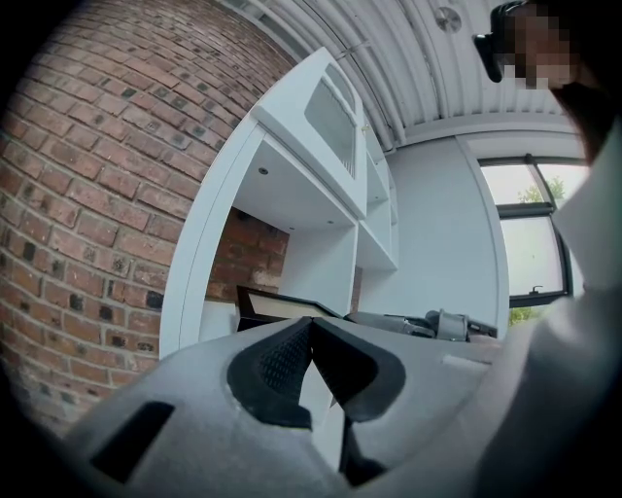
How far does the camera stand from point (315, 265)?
363mm

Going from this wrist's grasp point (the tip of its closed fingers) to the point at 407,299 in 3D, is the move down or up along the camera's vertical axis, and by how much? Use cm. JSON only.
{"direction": "down", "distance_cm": 26.9}

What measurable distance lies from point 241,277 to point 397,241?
91.6 centimetres

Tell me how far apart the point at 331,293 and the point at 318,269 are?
0.223 feet

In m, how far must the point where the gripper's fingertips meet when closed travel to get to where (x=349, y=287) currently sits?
0.20

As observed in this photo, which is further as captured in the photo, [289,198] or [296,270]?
[296,270]

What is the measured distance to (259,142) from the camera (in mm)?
141

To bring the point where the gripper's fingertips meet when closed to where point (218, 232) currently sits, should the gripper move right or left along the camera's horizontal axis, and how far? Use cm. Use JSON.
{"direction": "left", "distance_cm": 8.7}

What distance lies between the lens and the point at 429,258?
0.83 meters

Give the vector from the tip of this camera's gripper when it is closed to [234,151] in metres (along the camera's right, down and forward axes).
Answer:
(-0.082, -0.147, 0.008)

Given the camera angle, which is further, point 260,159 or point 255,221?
point 255,221

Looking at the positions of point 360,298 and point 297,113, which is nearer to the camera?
point 297,113

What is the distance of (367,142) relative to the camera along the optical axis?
677 millimetres

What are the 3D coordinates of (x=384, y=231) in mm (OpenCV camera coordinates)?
(354, -74, 668)

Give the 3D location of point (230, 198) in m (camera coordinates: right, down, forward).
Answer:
(-0.073, -0.044, 0.121)

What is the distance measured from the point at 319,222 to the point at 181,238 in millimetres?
283

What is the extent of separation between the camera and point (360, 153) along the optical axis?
0.34 metres

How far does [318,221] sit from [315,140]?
0.18 m

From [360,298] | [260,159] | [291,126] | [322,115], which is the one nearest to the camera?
[291,126]

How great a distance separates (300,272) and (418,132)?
6.097ft

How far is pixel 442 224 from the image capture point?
2.915 ft

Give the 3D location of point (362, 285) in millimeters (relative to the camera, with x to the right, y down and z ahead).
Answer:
(344, 261, 951)

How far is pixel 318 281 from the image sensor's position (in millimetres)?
342

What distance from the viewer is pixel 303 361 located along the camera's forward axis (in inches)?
3.49

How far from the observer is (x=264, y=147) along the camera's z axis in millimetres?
154

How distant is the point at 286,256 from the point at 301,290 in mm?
125

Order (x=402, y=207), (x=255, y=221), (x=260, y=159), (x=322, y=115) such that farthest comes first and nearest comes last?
(x=402, y=207), (x=255, y=221), (x=322, y=115), (x=260, y=159)
